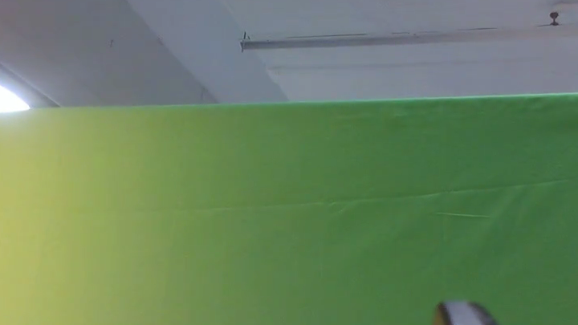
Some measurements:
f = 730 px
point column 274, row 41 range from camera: 125.6in
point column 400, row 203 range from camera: 33.3in
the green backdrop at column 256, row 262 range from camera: 33.8in
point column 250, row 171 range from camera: 36.5in
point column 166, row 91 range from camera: 142.4in
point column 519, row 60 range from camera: 120.7in
